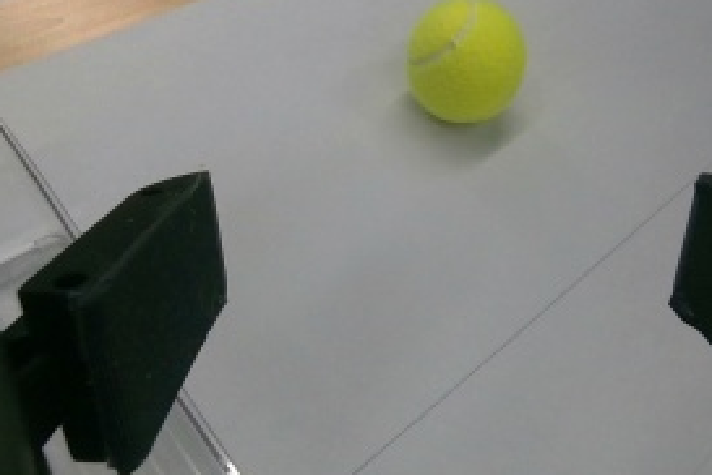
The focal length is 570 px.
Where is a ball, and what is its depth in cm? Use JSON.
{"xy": [465, 58], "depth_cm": 28.3}
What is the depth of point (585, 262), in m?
0.287
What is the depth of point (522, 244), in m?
0.289
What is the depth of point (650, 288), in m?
0.284
